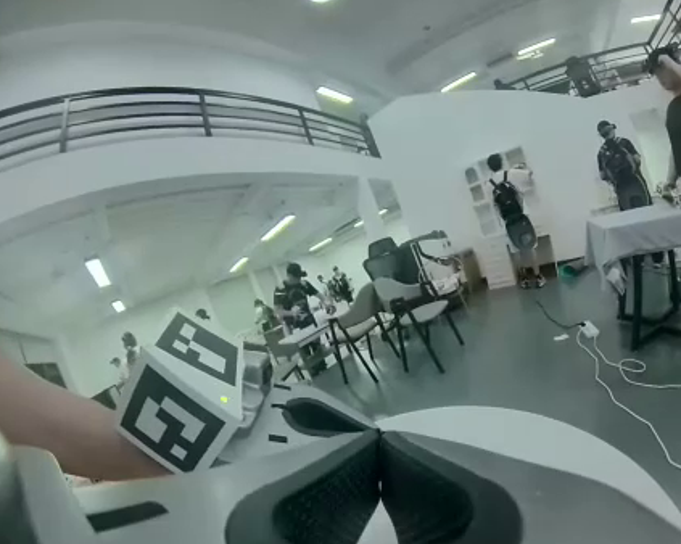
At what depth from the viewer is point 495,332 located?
1920 mm

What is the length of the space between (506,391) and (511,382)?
0.329 feet

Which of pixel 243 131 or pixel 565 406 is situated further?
pixel 243 131

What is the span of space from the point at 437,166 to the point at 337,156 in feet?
5.64

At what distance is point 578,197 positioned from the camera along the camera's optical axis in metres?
2.53

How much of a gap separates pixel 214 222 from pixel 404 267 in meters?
3.24

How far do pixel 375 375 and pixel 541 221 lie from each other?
11.092 feet

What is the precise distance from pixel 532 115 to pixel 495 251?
226.4 centimetres

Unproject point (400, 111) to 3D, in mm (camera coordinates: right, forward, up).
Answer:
(1027, 4215, 3086)

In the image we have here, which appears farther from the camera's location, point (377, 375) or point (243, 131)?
point (243, 131)

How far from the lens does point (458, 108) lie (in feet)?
11.42

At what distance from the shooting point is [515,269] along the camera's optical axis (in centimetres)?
307.7

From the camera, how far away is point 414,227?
4.54 m

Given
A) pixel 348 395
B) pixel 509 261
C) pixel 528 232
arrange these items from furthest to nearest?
pixel 509 261 → pixel 528 232 → pixel 348 395

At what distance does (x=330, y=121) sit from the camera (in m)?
4.65

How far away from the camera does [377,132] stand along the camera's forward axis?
4.66m

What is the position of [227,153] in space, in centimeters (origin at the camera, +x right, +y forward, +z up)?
(-127.0, 258.9, 133.1)

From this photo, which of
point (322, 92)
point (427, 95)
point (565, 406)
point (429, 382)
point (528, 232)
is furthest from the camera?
point (322, 92)

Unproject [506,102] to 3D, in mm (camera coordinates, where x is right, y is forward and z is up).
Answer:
(2443, 2956, 2791)

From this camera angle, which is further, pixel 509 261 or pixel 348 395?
pixel 509 261

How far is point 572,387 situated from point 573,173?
11.237 ft

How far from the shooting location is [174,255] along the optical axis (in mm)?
4362

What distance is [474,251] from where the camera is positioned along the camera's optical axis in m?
3.80
